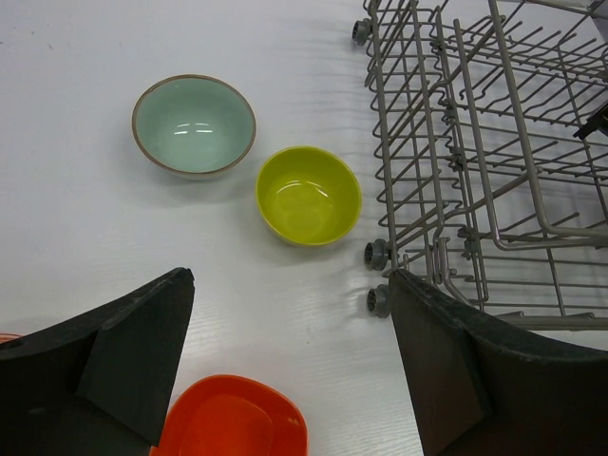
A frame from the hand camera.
<question>Given pixel 236,247 and pixel 263,101, return the one farther from the camera. Answer in a sentence.</question>
<answer>In terms of distance to the camera, between pixel 236,247 and pixel 263,101 the larger belongs to pixel 263,101.</answer>
<question>Work out how far pixel 169,27 is from the camera's viewpoint. Measure in mm. No need to be exact. Answer in a sentence.</question>
<answer>The distance from the camera to pixel 169,27 is 481 mm.</answer>
<question>Distance of pixel 188,145 from the lens, in mm? No need to be exact. Answer in a sentence.</question>
<answer>Pixel 188,145 lies at roughly 409 mm from the camera.</answer>
<question>Report the depth value at pixel 264,321. Measure in mm. No need to be exact. Answer in a sentence.</question>
<answer>Pixel 264,321 has a depth from the camera of 381 mm.</answer>
